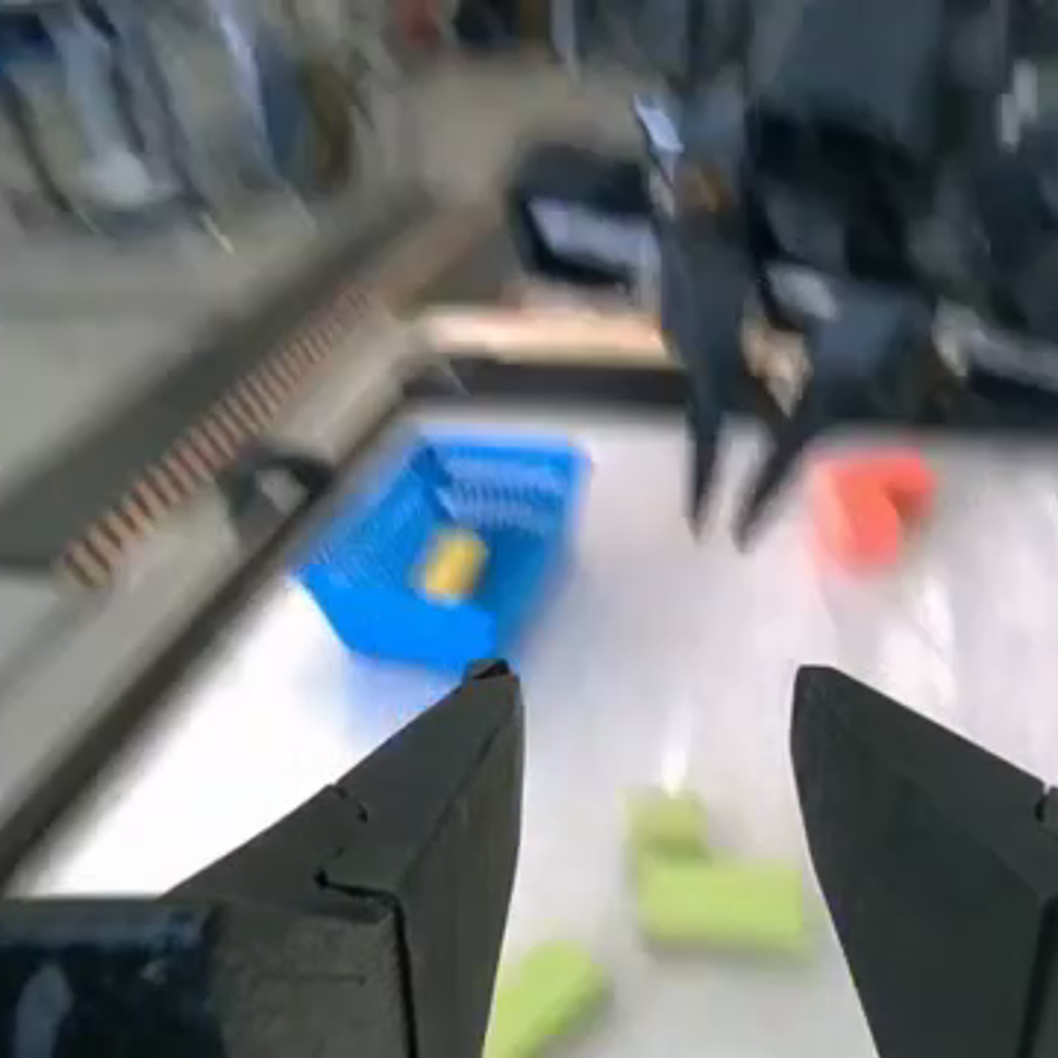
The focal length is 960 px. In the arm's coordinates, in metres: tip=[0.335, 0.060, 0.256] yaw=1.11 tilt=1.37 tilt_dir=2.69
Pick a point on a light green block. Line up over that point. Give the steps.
Light green block: at (668, 827)
Where the gripper would land: below the picture
Error right in the picture: about 0.015 m
Error up in the picture: about 0.185 m
Picture right, in the arm's axes = (cos(yaw), sin(yaw)) = (cos(1.11), sin(1.11)) = (0.445, 0.896)
Picture up, in the arm's axes = (-sin(yaw), cos(yaw)) = (-0.896, 0.445)
Move = error right * picture right + error up * picture up = 0.015 * (0.445, 0.896) + 0.185 * (-0.896, 0.445) = (-0.159, 0.096) m
New position = tip + move = (0.335, 0.060) + (-0.159, 0.096) = (0.176, 0.156) m
Length of the move = sqrt((-0.159)^2 + 0.096^2) = 0.186 m
Lined up before moving (within 0.02 m)? 0.186 >= 0.02, so no
